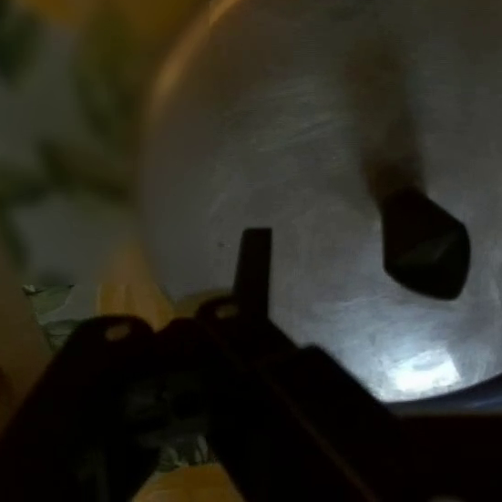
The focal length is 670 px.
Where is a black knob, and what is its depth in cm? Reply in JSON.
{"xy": [427, 246], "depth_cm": 16.3}
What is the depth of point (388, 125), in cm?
18.3
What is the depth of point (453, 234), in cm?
16.2
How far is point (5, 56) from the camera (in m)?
0.24
